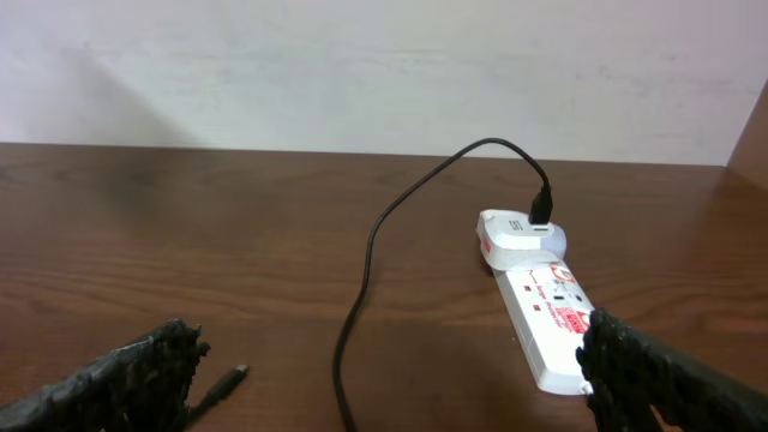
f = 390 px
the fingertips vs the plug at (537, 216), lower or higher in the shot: Lower
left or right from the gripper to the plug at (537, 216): Right
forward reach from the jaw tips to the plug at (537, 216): 25 cm
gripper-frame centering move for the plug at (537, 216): Right by 14 cm, down by 8 cm
